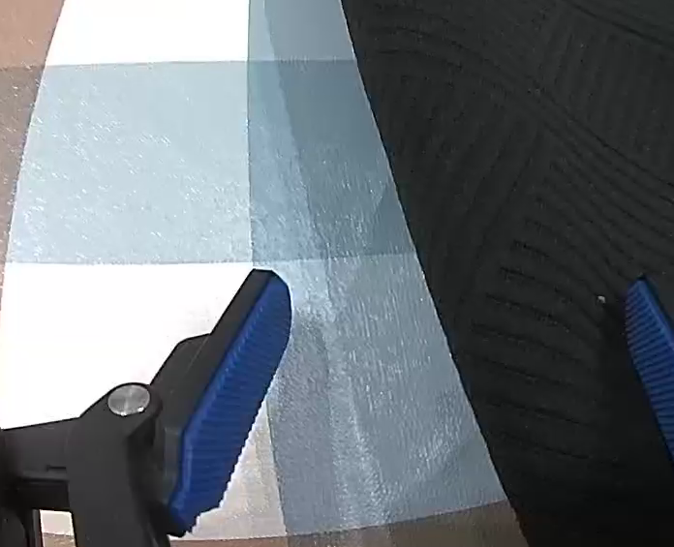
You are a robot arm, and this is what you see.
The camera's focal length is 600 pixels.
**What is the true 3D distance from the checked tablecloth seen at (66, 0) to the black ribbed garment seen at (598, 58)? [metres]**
about 0.178 m

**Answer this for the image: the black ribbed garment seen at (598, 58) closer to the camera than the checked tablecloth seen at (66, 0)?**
yes

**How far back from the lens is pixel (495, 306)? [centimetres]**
about 12.0 cm

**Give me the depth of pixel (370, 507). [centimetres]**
about 12.9 cm

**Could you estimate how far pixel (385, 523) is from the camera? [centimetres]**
about 12.8 cm

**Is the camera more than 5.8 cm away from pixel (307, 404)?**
yes

